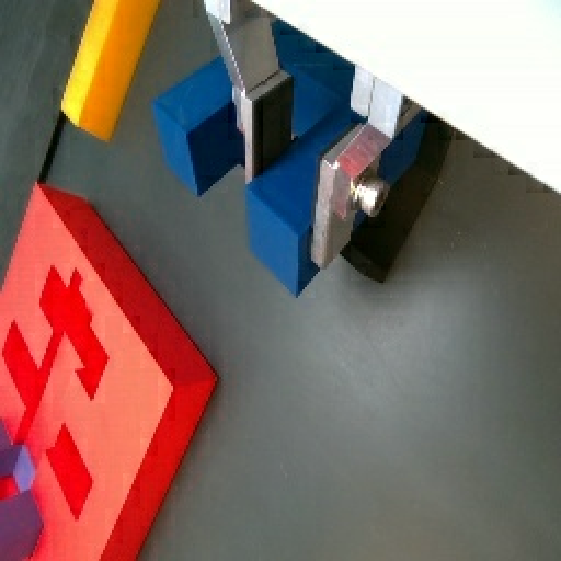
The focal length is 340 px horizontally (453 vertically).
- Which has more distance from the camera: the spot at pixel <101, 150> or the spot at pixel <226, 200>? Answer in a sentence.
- Of the spot at pixel <226, 200> and the spot at pixel <101, 150>, the one farther from the camera is the spot at pixel <101, 150>.
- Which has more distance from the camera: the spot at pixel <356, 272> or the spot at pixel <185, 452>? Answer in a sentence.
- Of the spot at pixel <185, 452> and the spot at pixel <356, 272>, the one farther from the camera is the spot at pixel <185, 452>.
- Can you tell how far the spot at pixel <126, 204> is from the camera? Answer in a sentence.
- The spot at pixel <126, 204> has a depth from the camera of 0.348 m.
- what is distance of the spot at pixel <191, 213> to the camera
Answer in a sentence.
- The spot at pixel <191, 213> appears at a camera distance of 0.304 m.
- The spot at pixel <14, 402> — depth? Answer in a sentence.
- The distance between the camera and the spot at pixel <14, 402> comes out to 0.327 m.
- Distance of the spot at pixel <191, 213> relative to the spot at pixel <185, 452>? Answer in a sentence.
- A straight line from the spot at pixel <185, 452> to the spot at pixel <191, 213> would be 0.154 m long.
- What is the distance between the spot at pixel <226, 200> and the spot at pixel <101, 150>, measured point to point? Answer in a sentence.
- The vector from the spot at pixel <226, 200> to the spot at pixel <101, 150> has a length of 0.181 m.
